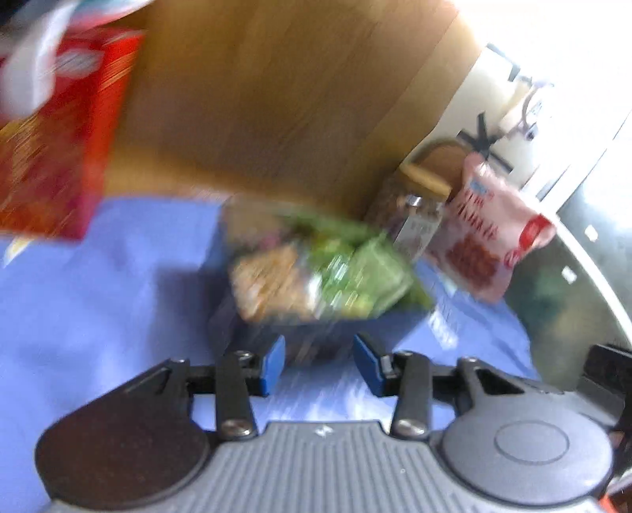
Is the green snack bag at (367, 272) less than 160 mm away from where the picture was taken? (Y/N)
N
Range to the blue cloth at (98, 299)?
189 mm
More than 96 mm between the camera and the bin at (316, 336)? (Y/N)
Y
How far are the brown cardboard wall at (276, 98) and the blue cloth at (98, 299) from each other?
280 mm
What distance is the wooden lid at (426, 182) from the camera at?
383 mm
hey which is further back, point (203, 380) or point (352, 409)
point (352, 409)
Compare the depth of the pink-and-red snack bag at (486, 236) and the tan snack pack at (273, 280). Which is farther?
the pink-and-red snack bag
